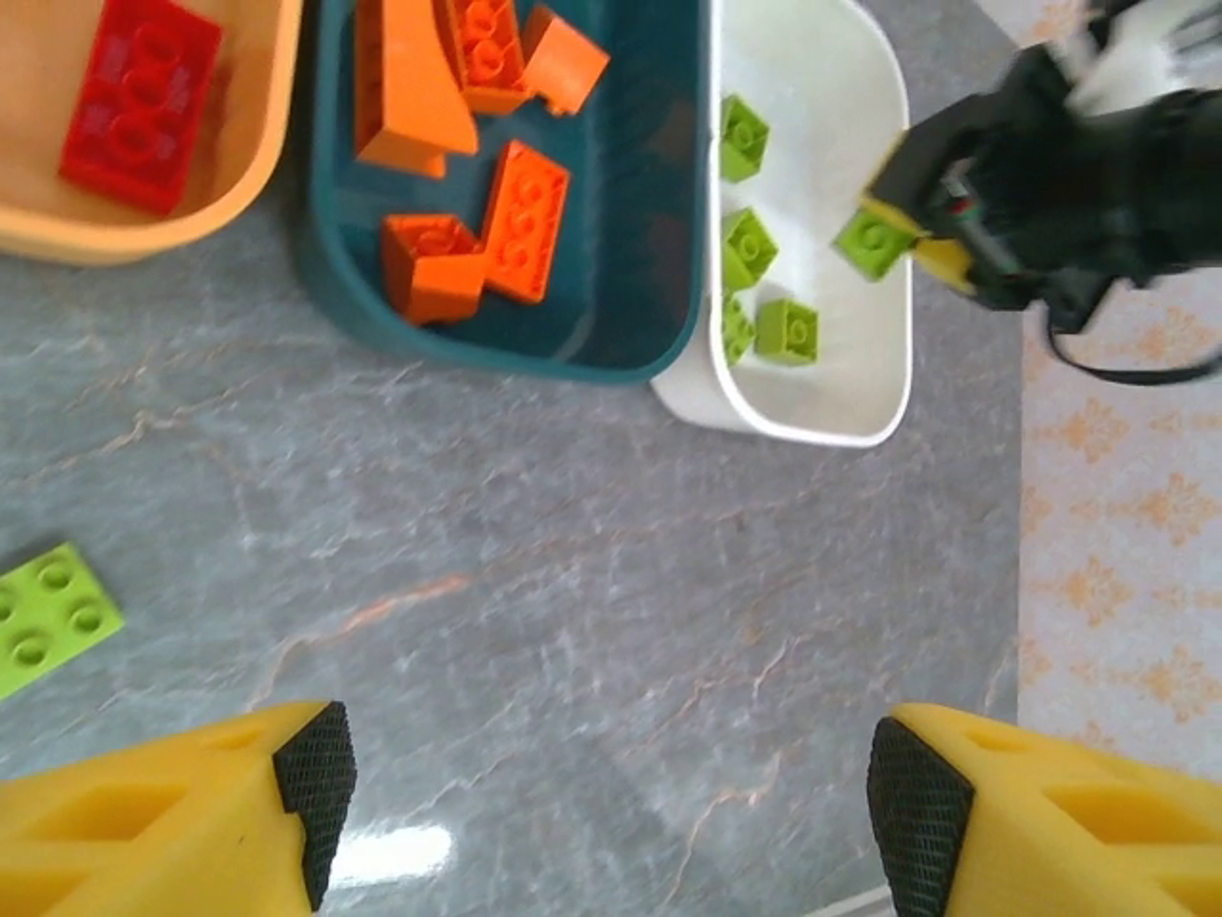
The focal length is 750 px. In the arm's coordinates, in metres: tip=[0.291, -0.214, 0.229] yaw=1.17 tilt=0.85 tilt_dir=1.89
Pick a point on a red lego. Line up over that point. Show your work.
Red lego: pixel (134, 132)
Going straight down, the gripper lands at: (213, 596)
Offset right in the picture: about -0.030 m
Offset up in the picture: about 0.148 m
Picture right, in the arm's axes = (cos(yaw), sin(yaw)) = (cos(1.17), sin(1.17)) = (0.390, 0.921)
Picture up, in the arm's axes = (-sin(yaw), cos(yaw)) = (-0.921, 0.390)
Move = offset right * picture right + offset up * picture up = -0.030 * (0.390, 0.921) + 0.148 * (-0.921, 0.390) = (-0.148, 0.030) m
New position = tip + move = (0.291, -0.214) + (-0.148, 0.030) = (0.143, -0.184) m
Distance to move = sqrt((-0.148)^2 + 0.030^2) = 0.151 m
Lined up already (within 0.02 m)? 0.151 >= 0.02, so no
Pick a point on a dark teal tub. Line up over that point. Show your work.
Dark teal tub: pixel (617, 314)
Going straight down, the gripper lands at: (213, 596)
Offset right in the picture: about 0.163 m
Offset up in the picture: about 0.119 m
Picture right, in the arm's axes = (cos(yaw), sin(yaw)) = (cos(1.17), sin(1.17)) = (0.390, 0.921)
Picture up, in the arm's axes = (-sin(yaw), cos(yaw)) = (-0.921, 0.390)
Move = offset right * picture right + offset up * picture up = 0.163 * (0.390, 0.921) + 0.119 * (-0.921, 0.390) = (-0.046, 0.197) m
New position = tip + move = (0.291, -0.214) + (-0.046, 0.197) = (0.245, -0.017) m
Distance to move = sqrt((-0.046)^2 + 0.197^2) = 0.202 m
Lined up already (within 0.02 m)? 0.202 >= 0.02, so no
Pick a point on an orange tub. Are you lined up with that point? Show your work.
Orange tub: pixel (252, 123)
Going straight down, the gripper lands at: (213, 596)
Offset right in the picture: about -0.003 m
Offset up in the picture: about 0.146 m
Picture right, in the arm's axes = (cos(yaw), sin(yaw)) = (cos(1.17), sin(1.17)) = (0.390, 0.921)
Picture up, in the arm's axes = (-sin(yaw), cos(yaw)) = (-0.921, 0.390)
Move = offset right * picture right + offset up * picture up = -0.003 * (0.390, 0.921) + 0.146 * (-0.921, 0.390) = (-0.136, 0.054) m
New position = tip + move = (0.291, -0.214) + (-0.136, 0.054) = (0.155, -0.160) m
Distance to move = sqrt((-0.136)^2 + 0.054^2) = 0.146 m
Lined up (within 0.02 m)? 0.146 >= 0.02, so no
